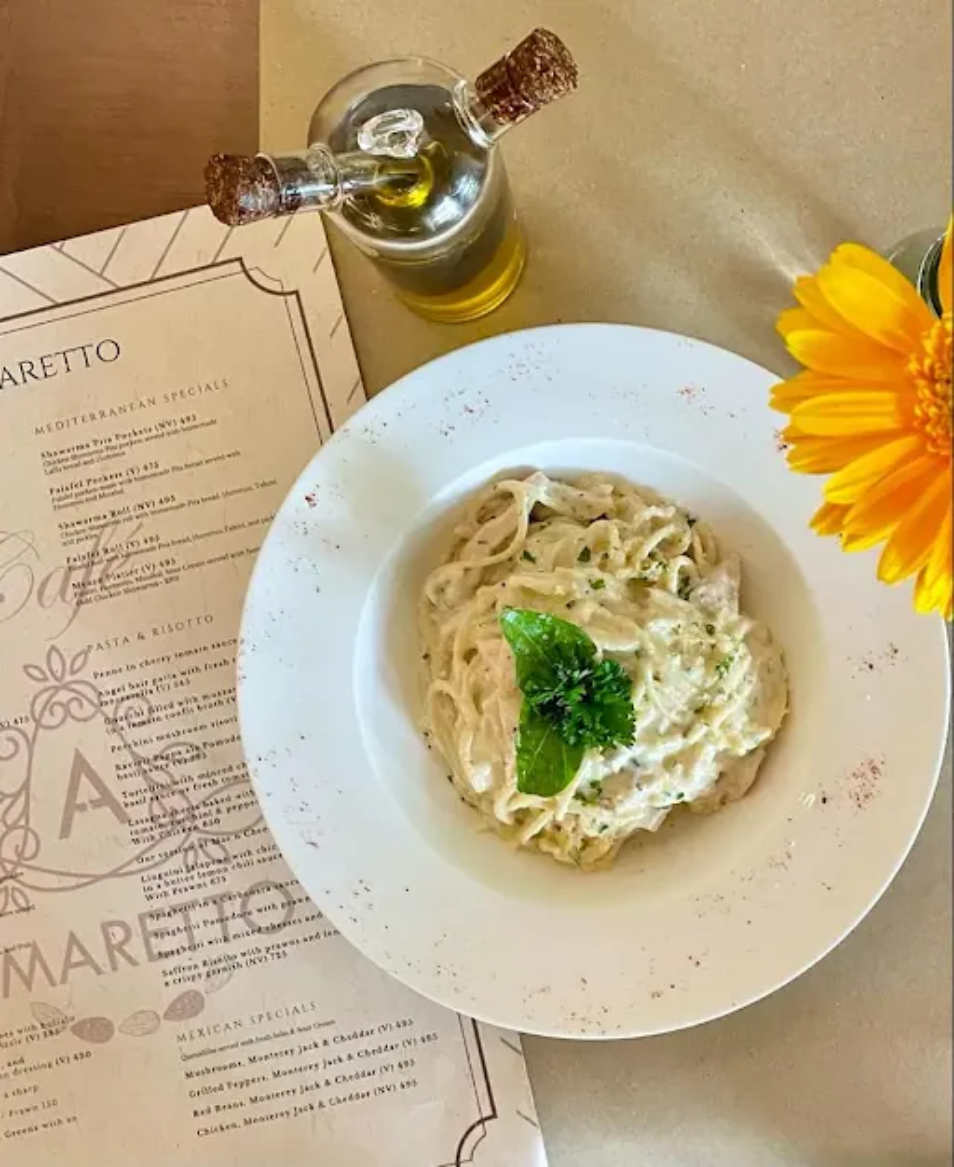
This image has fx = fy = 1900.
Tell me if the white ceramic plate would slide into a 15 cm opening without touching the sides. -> No
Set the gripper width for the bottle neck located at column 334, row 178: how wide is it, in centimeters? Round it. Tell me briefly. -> 2 cm wide.
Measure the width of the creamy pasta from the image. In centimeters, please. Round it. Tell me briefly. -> About 14 cm.
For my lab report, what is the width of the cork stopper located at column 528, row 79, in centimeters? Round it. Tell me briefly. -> Probably around 2 cm.
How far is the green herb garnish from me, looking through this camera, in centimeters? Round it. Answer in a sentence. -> The depth is 67 cm.
